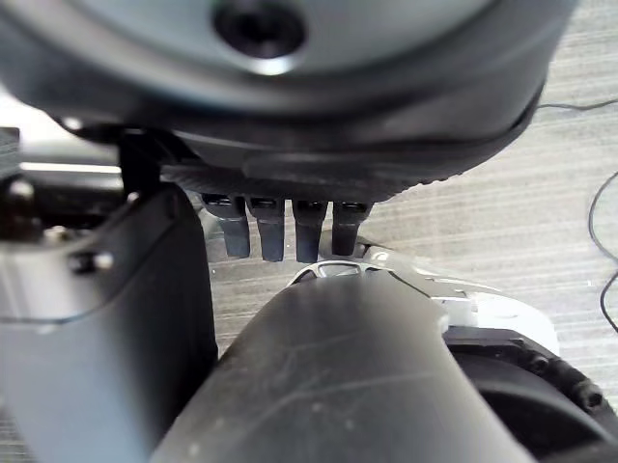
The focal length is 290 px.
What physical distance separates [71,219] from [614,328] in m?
0.86

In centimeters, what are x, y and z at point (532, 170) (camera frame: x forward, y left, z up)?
(58.3, -45.1, 14.5)

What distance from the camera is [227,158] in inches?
2.41

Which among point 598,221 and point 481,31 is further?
point 598,221

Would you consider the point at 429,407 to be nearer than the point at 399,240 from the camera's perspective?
Yes

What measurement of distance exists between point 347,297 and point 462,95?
0.07 meters

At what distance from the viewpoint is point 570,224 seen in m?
0.58

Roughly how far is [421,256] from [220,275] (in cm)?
49.0

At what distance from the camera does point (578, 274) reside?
1.902 ft

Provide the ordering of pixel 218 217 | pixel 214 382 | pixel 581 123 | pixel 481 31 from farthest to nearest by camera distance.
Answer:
pixel 581 123 → pixel 218 217 → pixel 214 382 → pixel 481 31

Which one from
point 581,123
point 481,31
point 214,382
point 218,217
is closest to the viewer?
point 481,31

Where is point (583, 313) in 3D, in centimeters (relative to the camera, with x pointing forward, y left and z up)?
(58.3, -55.7, -14.3)

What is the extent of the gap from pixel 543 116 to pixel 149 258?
761 mm

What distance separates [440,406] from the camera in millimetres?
49

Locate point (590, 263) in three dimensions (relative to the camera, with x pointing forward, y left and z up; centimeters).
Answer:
(57.4, -56.2, -4.3)

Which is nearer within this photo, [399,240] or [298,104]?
[298,104]

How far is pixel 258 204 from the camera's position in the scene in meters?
0.12

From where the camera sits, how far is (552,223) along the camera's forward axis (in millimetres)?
582

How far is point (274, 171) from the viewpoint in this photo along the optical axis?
6.7 centimetres

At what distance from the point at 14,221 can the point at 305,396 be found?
57 millimetres

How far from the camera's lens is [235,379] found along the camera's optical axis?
0.06 meters

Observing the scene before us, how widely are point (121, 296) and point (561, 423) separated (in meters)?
0.12

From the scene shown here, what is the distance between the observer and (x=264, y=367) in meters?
0.06
